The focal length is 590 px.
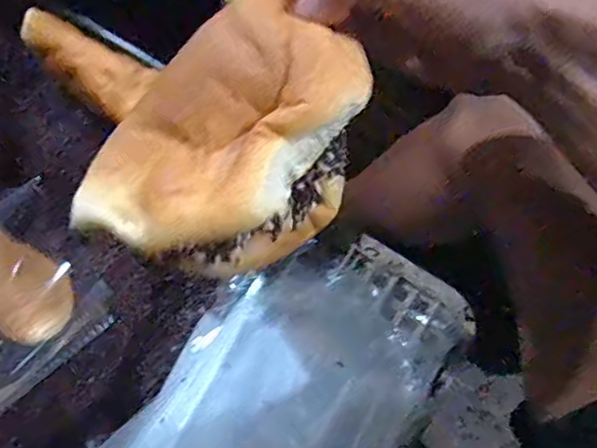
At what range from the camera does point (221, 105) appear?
0.843 ft

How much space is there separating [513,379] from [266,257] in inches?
11.36

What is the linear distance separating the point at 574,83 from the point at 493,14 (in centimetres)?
4.8

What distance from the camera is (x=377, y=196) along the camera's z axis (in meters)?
0.561

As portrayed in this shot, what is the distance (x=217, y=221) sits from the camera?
238 mm

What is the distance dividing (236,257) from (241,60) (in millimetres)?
82

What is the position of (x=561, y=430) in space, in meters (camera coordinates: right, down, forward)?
(0.185, 0.147, 0.416)

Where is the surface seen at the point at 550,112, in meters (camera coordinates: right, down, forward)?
(0.113, -0.049, 0.281)

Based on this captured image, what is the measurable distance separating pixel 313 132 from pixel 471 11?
3.16 inches

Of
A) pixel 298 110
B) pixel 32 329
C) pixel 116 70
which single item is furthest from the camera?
pixel 116 70

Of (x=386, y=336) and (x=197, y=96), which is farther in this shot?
(x=386, y=336)

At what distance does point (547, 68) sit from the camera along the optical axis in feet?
0.879

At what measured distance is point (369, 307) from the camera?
1.707 feet

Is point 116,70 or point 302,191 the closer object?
point 302,191

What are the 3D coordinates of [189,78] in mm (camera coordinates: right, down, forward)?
(-48, -62, 263)

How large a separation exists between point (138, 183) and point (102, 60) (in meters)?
0.288

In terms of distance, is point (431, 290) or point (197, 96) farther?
point (431, 290)

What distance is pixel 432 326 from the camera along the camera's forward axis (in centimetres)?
51.7

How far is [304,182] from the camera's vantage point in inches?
10.09

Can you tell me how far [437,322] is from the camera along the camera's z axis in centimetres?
52.0

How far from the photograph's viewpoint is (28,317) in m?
0.417

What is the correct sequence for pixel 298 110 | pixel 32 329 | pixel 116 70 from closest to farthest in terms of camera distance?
pixel 298 110, pixel 32 329, pixel 116 70

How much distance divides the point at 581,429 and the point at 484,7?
299 mm
